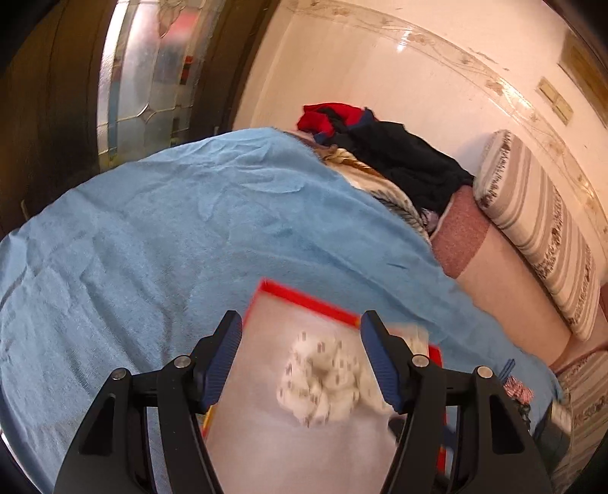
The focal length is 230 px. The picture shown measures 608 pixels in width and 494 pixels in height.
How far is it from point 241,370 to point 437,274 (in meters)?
0.454

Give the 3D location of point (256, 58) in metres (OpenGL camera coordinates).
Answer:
(-0.177, 0.761, -0.658)

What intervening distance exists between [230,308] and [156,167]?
0.912ft

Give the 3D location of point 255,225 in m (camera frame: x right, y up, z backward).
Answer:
(-0.065, 0.041, -0.323)

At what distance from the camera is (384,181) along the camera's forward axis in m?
0.500

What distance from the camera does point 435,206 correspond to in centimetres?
53.8

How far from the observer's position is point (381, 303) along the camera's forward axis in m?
0.321

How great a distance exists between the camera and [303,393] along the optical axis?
17.5 centimetres

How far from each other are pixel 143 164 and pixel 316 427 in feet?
1.426

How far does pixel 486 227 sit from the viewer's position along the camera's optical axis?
0.444m

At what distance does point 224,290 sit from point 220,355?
0.551ft

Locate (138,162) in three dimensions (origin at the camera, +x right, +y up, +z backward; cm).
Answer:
(-28.0, 15.7, -30.4)

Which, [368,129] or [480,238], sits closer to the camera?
[480,238]

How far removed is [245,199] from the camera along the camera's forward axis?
350mm

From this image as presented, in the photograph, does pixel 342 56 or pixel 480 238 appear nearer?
pixel 480 238

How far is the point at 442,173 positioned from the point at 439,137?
17.5cm

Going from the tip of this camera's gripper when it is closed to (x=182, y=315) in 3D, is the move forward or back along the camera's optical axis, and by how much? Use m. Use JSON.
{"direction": "forward", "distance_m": 0.068}

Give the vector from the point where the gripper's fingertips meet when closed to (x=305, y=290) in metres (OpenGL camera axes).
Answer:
(0.004, -0.010, -0.152)

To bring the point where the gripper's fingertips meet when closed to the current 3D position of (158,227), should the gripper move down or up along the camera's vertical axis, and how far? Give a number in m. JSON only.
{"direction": "up", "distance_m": 0.068}

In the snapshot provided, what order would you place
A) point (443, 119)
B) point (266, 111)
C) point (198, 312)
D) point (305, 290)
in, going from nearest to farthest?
1. point (198, 312)
2. point (305, 290)
3. point (443, 119)
4. point (266, 111)

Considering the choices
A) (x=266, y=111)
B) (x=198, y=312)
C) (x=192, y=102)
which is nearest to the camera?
(x=198, y=312)

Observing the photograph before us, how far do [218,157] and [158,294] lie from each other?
0.299 m

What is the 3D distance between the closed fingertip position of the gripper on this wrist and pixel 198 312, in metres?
0.129

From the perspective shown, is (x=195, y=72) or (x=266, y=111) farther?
(x=266, y=111)

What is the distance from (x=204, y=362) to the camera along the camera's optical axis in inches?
2.72

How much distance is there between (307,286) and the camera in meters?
0.288

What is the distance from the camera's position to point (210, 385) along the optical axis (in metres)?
0.065
